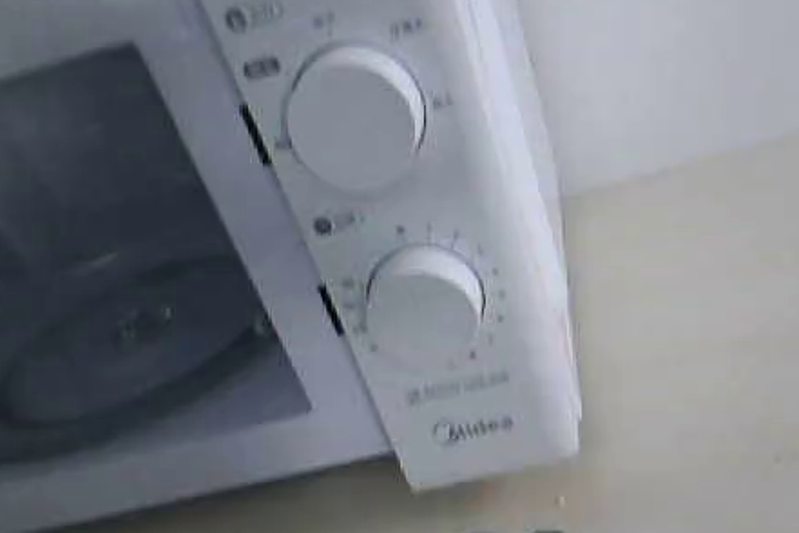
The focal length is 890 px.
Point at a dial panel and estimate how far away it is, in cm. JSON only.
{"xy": [408, 289], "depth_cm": 32.9}
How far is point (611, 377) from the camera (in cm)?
46.3
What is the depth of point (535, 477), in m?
0.414
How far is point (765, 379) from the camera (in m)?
0.425
